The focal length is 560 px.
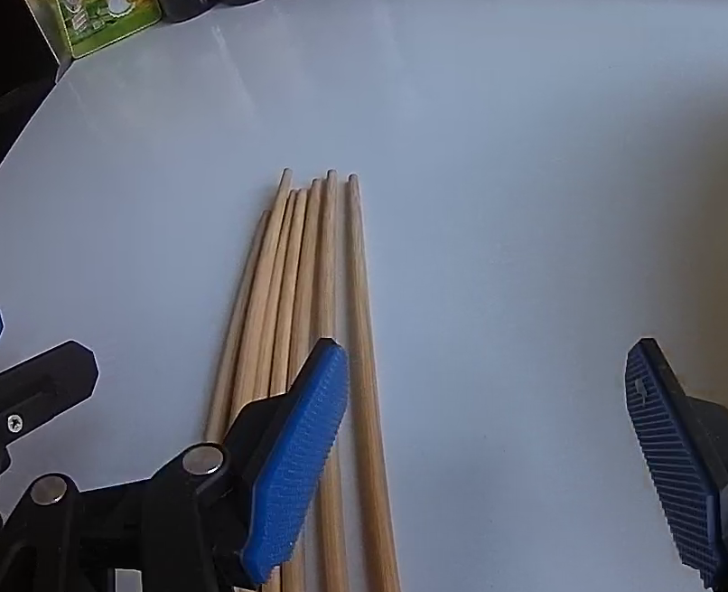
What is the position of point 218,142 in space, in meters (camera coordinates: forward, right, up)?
(0.311, -0.089, 0.087)

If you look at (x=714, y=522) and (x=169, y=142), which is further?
(x=169, y=142)

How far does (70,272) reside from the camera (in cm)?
28.5

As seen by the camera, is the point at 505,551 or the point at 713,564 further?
the point at 505,551

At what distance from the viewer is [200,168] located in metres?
0.30

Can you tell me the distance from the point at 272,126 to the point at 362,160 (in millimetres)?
74

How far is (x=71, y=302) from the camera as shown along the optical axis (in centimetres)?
26.9

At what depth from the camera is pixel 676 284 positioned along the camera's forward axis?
0.17m

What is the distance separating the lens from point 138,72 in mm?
424

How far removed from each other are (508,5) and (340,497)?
0.31m

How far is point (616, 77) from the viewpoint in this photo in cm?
24.4

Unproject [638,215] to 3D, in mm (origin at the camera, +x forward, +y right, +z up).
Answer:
(192, 104, 30)

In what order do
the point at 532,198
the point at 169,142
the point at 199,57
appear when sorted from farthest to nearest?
the point at 199,57 > the point at 169,142 > the point at 532,198

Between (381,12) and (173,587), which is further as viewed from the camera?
(381,12)

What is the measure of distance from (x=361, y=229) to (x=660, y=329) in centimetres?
12.6

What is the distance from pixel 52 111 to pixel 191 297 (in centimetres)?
34.3

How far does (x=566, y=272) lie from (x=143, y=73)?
0.39 metres

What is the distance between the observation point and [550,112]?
0.793 feet

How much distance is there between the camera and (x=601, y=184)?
207 mm

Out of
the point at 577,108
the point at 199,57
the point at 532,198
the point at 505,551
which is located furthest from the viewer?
the point at 199,57

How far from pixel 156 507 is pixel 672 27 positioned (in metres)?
0.33

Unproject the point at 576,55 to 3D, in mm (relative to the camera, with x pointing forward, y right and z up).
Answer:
(263, 112, 130)

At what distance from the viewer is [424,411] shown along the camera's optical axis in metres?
0.18
